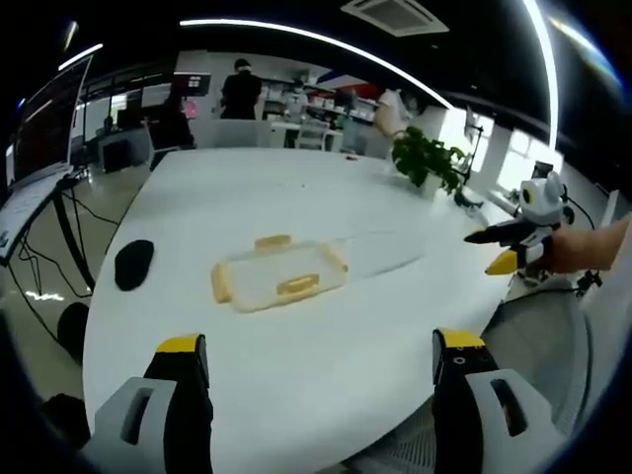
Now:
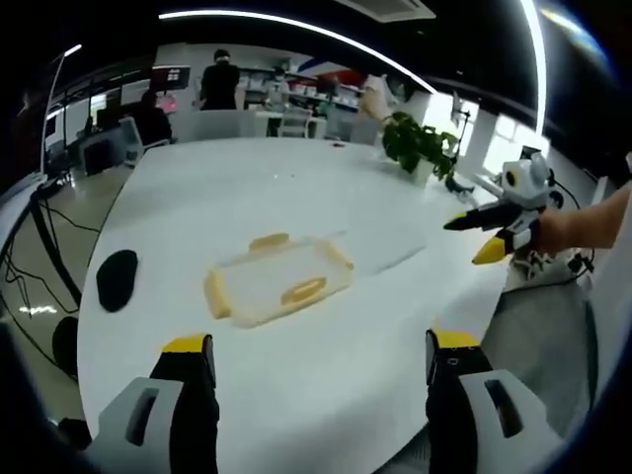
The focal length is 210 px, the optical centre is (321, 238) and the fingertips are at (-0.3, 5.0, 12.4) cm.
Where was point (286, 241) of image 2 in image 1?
[289, 242]
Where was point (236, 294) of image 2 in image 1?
[238, 284]
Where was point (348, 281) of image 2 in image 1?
[342, 281]
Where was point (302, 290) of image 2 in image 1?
[295, 284]
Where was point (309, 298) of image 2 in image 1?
[303, 292]
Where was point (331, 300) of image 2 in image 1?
[325, 296]
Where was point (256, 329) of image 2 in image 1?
[253, 314]
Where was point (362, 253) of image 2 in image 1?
[360, 257]
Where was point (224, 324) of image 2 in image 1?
[225, 308]
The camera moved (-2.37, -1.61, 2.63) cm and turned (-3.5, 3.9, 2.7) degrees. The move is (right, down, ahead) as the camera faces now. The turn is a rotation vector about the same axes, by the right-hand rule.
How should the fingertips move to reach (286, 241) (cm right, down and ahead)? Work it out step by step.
In image 1: (289, 242)
Lens distortion: small
Without the rotation = (289, 242) rotated by (3.5, -3.9, -2.7) degrees = (274, 231)
Disparity in x = 274 - 286 = -12 px
Pixels from centre = 274 - 321 = -47 px
Depth = (focal length * move right - pixels from centre * move ahead) / disparity = (210 * (-2.37) - (-47) * 2.63) / (-12) = (-497.7 - (-123.61)) / (-12) = -374.09 / (-12) = 31.2 cm
Right of the camera = (x - centre x) * depth / focal length = (286 - 321) * 31.2 / 210 = -5.2 cm
Down from the camera = (y - centre y) * depth / focal length = (241 - 238) * 31.2 / 210 = 0.4 cm
Offset = (right, down, depth) - fingertips = (-5.2, 0.4, 31.2) - (-0.3, 5.0, 12.4) = (-4.9, -4.6, 18.8) cm
Would the fingertips close on that exact spot? no
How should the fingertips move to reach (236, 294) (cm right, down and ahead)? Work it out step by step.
In image 1: (238, 284)
Lens distortion: small
Without the rotation = (238, 284) rotated by (3.5, -3.9, -2.7) degrees = (224, 276)
Disparity in y = 276 - 294 = -18 px
Pixels from centre = 276 - 238 = 38 px
Depth = (focal length * move down - pixels from centre * move ahead) / disparity = (210 * (-1.61) - 38 * 2.63) / (-18) = (-338.1 - 99.94) / (-18) = -438.04 / (-18) = 24.3 cm
Right of the camera ≈ -10.8 cm
Down from the camera ≈ 7.1 cm
Offset = (right, down, depth) - fingertips = (-10.8, 7.1, 24.3) - (-0.3, 5.0, 12.4) = (-10.5, 2.1, 11.9) cm
Would the fingertips close on that exact spot? no
